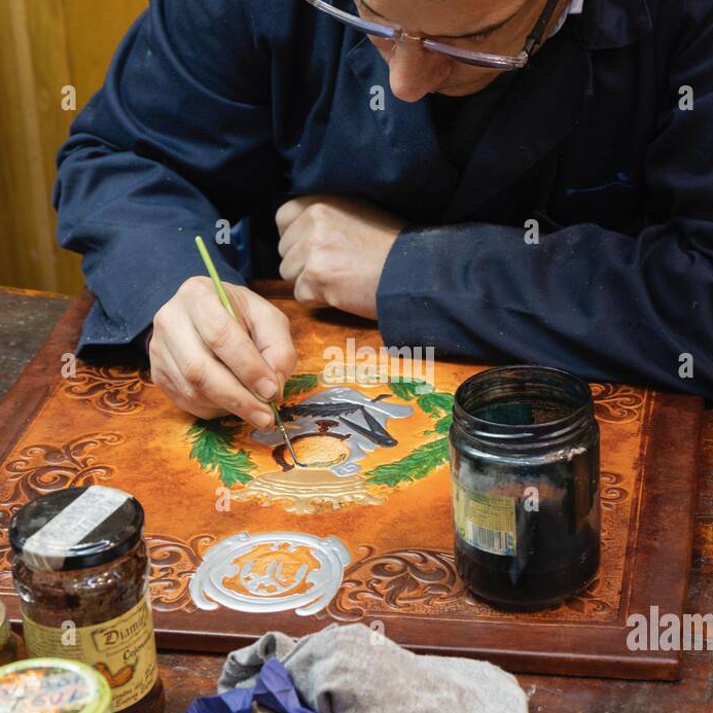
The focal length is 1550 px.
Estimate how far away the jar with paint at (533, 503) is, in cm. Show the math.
Edge pixels: (523, 365), (523, 611)
Actual size ≈ 19.9 cm
Size in pixels = 611 - 365 = 246 px
Depth = focal length * actual size / size in pixels = 1550 * 19.9 / 246 = 125.4 cm
